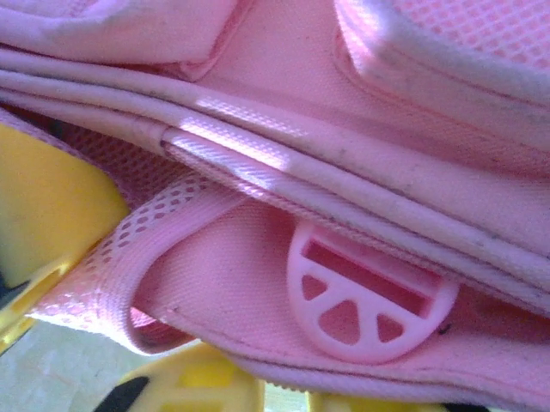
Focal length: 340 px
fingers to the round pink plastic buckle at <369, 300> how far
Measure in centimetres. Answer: 3.8
